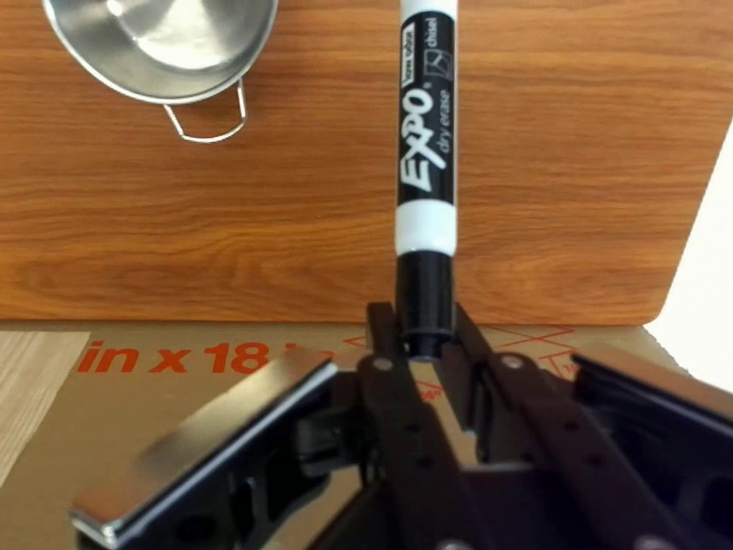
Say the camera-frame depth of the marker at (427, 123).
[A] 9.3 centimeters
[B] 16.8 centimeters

[B] 16.8 centimeters

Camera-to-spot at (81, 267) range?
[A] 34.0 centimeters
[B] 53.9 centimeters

[A] 34.0 centimeters

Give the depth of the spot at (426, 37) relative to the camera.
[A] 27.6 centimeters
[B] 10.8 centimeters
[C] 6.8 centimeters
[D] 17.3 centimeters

[D] 17.3 centimeters

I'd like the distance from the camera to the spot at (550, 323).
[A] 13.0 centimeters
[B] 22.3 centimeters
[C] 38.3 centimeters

[C] 38.3 centimeters

